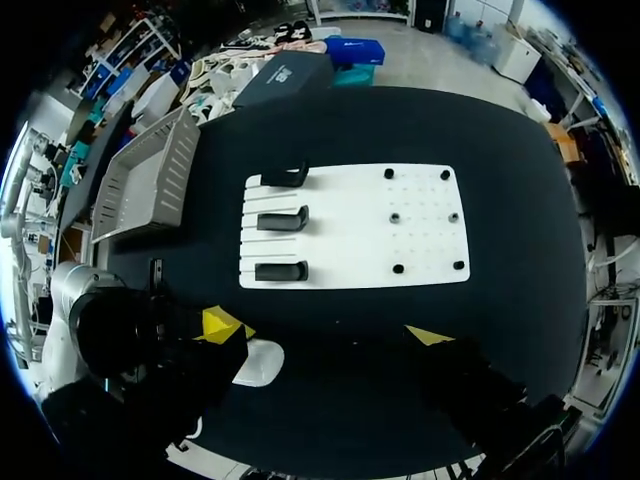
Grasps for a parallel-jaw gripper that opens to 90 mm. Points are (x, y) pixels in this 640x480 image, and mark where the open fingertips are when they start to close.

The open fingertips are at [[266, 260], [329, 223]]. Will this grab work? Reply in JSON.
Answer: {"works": false, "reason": "slips"}

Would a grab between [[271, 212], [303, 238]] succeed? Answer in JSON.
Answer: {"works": false, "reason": "slips"}

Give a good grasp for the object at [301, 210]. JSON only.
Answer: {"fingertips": [[287, 209], [288, 241]]}

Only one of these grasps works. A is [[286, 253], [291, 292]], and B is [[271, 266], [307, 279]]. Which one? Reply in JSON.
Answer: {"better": "A", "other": "too_narrow"}

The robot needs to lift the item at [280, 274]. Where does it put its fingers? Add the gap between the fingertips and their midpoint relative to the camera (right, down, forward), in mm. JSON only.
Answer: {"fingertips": [[286, 255], [287, 289]], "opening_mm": 40, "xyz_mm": [-45, 25, 249]}

